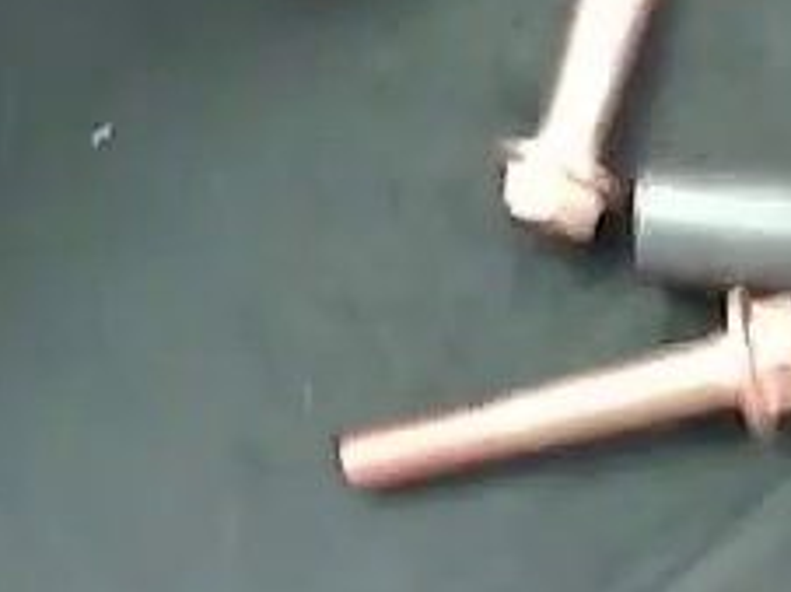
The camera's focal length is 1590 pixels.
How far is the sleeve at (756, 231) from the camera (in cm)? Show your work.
Actual size ≈ 1.5 cm
Edges: (753, 289), (759, 178)
Apparent size = sqrt((759 - 753)^2 + (289 - 178)^2) = 111 px
Distance from the camera = focal length * actual size / apparent size = 1590 * 1.5 / 111 = 21.5 cm
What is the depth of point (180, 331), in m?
0.261
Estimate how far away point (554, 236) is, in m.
0.238
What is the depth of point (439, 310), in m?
0.245
